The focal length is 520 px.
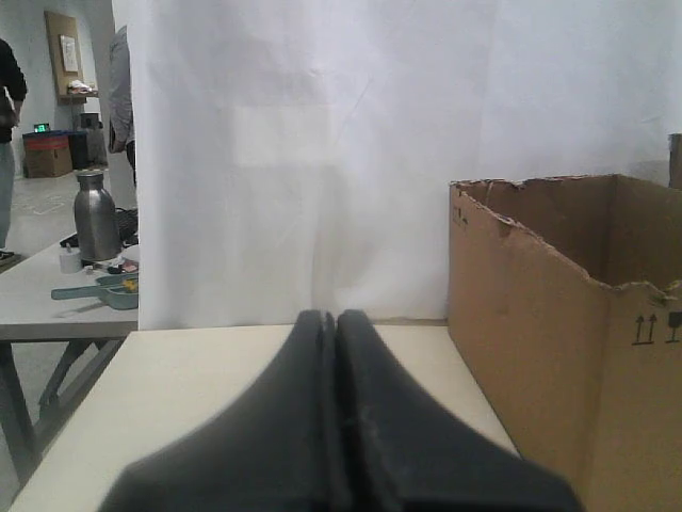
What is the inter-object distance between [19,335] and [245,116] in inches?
20.24

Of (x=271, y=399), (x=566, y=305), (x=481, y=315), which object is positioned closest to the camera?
(x=271, y=399)

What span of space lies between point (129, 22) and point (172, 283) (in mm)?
311

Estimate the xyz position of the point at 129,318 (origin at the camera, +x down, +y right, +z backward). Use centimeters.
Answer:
(13.2, -32.2, -81.2)

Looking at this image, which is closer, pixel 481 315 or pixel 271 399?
pixel 271 399

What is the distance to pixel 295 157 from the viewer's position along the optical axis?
0.635 metres

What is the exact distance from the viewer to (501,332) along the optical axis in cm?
50.1

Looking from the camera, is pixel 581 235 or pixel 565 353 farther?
pixel 581 235

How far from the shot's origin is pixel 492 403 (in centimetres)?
53.6

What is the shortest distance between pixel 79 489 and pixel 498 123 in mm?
568

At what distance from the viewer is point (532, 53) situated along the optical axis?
611 mm

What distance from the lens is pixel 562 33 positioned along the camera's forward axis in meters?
0.606

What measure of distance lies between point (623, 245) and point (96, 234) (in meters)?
0.885

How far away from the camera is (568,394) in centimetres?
38.1

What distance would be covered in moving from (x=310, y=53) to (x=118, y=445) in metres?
0.449

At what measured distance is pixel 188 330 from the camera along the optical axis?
69.8 centimetres

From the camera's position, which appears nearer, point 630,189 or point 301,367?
point 301,367

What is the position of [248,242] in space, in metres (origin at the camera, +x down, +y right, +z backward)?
(0.013, -0.115, -0.667)

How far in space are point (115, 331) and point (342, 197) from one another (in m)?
0.421

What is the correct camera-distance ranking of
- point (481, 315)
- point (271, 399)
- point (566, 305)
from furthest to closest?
point (481, 315), point (566, 305), point (271, 399)

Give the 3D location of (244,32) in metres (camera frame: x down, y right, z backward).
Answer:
(-0.224, -0.106, -0.591)

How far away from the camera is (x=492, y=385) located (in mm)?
535

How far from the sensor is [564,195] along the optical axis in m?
0.626
